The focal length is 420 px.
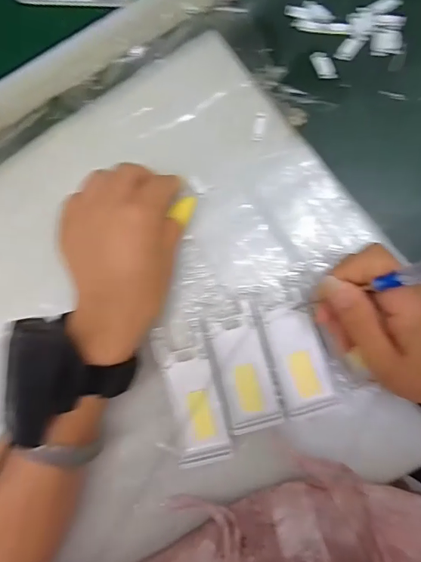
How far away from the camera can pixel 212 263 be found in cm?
34.2

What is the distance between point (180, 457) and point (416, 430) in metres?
0.179

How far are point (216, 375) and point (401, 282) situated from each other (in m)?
0.156

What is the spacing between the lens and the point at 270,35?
35.4 centimetres

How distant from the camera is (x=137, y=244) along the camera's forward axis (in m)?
0.276

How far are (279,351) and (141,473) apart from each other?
13.8 cm

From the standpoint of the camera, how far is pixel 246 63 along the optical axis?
0.354m

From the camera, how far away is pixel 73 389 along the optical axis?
0.855 feet

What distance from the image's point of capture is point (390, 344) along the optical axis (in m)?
0.253

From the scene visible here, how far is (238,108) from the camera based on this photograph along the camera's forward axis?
1.129ft

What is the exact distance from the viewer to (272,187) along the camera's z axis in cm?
34.1

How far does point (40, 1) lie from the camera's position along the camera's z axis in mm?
379

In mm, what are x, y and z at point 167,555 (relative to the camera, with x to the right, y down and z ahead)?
(-30, 190, 300)

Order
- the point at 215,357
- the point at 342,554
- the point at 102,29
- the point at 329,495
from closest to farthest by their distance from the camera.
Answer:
the point at 342,554
the point at 329,495
the point at 215,357
the point at 102,29

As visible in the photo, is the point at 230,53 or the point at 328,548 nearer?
the point at 328,548

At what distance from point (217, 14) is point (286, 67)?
7.4 cm

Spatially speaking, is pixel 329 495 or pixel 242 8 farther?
pixel 242 8

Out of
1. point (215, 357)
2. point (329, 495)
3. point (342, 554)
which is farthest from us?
point (215, 357)

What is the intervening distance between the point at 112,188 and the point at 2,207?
14.2cm

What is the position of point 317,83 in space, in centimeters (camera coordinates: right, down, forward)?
(9.1, -16.7, 35.0)

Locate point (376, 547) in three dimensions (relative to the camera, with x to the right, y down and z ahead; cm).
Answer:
(9.7, 15.5, 25.0)

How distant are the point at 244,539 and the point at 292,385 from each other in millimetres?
107

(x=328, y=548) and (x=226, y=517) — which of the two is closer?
(x=328, y=548)
